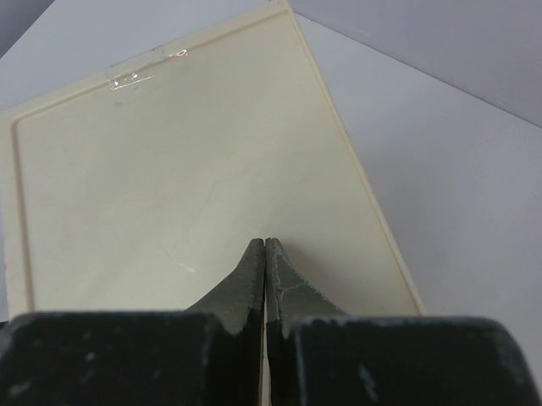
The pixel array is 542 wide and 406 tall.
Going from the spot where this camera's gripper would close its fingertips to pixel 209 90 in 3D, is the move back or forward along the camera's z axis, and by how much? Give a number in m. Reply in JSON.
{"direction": "forward", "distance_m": 0.027}

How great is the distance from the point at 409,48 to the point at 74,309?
1.363 feet

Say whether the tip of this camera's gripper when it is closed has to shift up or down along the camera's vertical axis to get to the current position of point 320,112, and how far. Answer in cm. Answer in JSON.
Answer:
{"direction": "up", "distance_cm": 5.8}

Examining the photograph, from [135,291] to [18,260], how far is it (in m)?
0.06

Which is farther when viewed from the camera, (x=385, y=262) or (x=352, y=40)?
(x=352, y=40)

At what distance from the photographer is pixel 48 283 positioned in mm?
160

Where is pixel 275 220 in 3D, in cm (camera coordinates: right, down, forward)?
(0.2, 0.7, 15.4)

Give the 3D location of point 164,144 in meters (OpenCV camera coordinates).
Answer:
(-0.050, -0.028, 0.172)

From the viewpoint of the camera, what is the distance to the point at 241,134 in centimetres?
16.9

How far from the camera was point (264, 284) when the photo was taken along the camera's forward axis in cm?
10.4

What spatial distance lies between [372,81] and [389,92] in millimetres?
23

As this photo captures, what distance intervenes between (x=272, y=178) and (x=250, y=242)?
3.5 centimetres

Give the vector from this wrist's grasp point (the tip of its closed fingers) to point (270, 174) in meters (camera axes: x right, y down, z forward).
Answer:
(0.002, -0.030, 0.012)

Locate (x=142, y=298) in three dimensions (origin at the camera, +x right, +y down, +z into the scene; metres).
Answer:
(-0.054, 0.040, 0.152)

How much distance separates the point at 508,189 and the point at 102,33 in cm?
52.7

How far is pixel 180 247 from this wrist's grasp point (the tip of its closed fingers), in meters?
0.04

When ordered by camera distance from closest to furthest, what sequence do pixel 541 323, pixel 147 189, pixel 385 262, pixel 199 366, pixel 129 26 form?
pixel 199 366 < pixel 385 262 < pixel 147 189 < pixel 541 323 < pixel 129 26

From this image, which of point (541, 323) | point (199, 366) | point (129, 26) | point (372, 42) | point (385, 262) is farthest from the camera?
point (129, 26)

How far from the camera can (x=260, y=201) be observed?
0.517 feet

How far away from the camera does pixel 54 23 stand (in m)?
0.52

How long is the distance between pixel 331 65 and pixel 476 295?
28.5cm

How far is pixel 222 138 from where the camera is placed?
0.17 m

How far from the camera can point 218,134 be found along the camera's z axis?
6.70 inches

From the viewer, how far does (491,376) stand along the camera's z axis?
3.0 centimetres

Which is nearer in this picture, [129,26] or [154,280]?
[154,280]

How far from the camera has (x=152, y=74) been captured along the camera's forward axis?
0.18 metres
